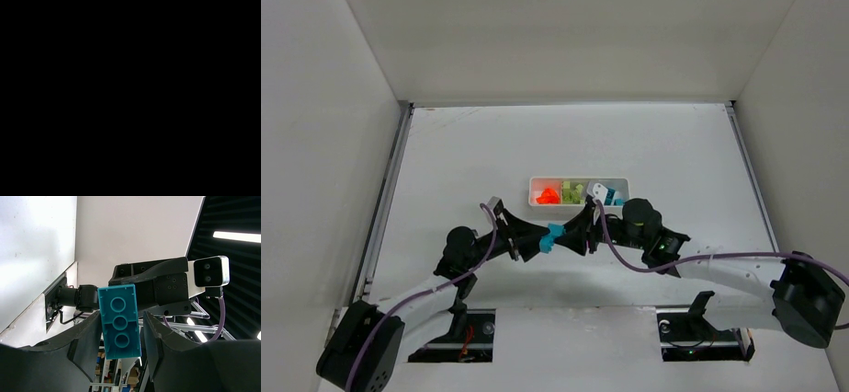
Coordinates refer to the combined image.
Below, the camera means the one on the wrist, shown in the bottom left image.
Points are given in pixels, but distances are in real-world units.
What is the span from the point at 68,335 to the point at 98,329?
0.120 ft

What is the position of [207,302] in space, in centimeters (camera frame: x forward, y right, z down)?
(315.8, 152.0, 13.0)

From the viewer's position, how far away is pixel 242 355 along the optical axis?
0.104ft

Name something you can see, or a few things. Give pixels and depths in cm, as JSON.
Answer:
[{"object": "long teal brick", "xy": [119, 323], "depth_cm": 14.5}]

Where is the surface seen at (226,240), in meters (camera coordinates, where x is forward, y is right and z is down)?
(2.740, 1.652, -0.962)

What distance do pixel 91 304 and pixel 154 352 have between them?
43.3 centimetres

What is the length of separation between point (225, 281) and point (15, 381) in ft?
0.826

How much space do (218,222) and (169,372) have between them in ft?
11.724

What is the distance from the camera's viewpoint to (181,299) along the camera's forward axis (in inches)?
9.30

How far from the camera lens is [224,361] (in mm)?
31

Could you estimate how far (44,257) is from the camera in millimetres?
381

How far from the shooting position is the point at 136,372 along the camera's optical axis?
12.301 feet

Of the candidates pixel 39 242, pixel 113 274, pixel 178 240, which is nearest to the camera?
pixel 113 274

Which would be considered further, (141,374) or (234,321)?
(141,374)

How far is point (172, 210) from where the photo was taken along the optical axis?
28.08 inches

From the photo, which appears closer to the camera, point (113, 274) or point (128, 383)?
point (113, 274)

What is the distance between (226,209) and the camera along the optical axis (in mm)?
2793

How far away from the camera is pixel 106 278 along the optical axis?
82.4 cm
